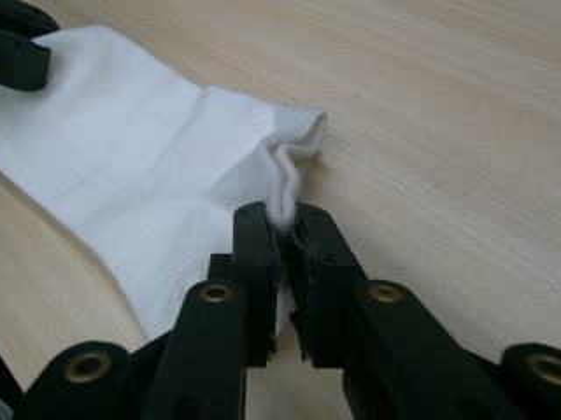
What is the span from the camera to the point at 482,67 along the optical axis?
15.0 cm

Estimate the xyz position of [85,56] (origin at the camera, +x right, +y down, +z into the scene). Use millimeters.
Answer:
(-89, -70, 166)

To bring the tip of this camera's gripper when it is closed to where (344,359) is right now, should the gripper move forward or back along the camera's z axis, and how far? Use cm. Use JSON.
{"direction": "back", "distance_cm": 3.6}

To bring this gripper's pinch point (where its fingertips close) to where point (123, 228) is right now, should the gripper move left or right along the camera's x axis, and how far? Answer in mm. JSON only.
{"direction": "left", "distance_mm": 52}

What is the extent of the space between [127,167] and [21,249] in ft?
0.18

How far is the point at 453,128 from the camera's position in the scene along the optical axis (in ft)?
0.46

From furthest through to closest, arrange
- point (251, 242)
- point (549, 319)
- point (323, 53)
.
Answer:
point (323, 53) → point (549, 319) → point (251, 242)

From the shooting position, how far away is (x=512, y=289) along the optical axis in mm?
118

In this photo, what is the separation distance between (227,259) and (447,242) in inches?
2.99

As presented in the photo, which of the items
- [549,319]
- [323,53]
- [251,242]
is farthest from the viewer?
[323,53]

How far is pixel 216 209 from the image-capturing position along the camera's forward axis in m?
0.12

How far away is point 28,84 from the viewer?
6.15 inches

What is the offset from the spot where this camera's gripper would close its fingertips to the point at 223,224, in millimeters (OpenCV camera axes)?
(-16, -2, 3)

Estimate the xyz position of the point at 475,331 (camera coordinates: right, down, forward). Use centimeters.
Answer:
(5.6, 3.5, 11.5)

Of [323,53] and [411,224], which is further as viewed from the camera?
[323,53]

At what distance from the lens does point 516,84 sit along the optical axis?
14.5 cm

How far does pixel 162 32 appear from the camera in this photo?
0.18 metres

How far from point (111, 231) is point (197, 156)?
4.1 cm

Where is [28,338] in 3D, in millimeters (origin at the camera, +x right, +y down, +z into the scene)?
(-94, 48, 133)

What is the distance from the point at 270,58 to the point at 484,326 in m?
0.13

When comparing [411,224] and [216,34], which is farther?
[216,34]

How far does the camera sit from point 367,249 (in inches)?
5.07

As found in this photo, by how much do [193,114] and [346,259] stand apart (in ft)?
0.35

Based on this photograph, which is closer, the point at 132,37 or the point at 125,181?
the point at 125,181

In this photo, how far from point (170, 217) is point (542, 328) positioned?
0.374 feet

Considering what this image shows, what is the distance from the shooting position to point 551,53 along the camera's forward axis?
0.15m

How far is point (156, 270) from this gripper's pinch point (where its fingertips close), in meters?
0.04
